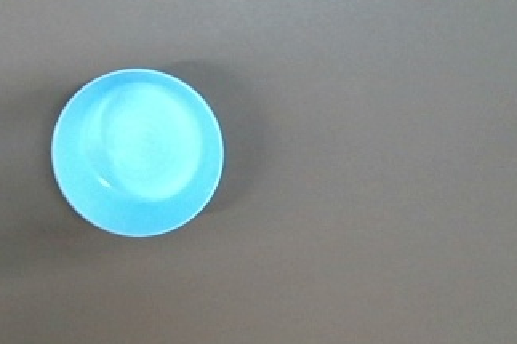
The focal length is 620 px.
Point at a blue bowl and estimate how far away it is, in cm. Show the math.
Location: (136, 152)
Opposite edges: (50, 152), (224, 152)
Size in the image = 224 − 50 = 174 px
Actual size ≈ 12.4 cm
Depth = focal length × actual size ÷ size in the image = 620 × 12.4 ÷ 174 = 44.2 cm
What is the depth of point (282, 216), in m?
0.494
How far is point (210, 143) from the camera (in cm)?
45.1
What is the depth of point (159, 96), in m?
0.458
